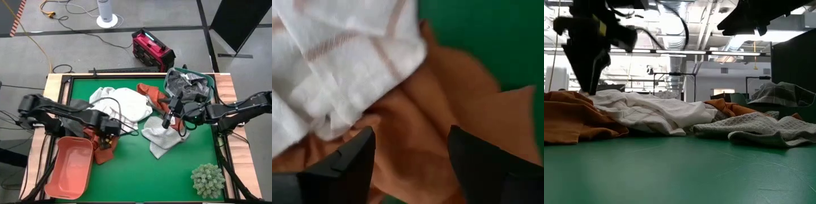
### Is the gripper lined up with the white checked towel near [295, 73] to within 1.5 inches?
(A) No
(B) Yes
A

### Along the direction of approach, how far does the white checked towel near [295, 73] lie ahead of the tips?
0.7 inches.

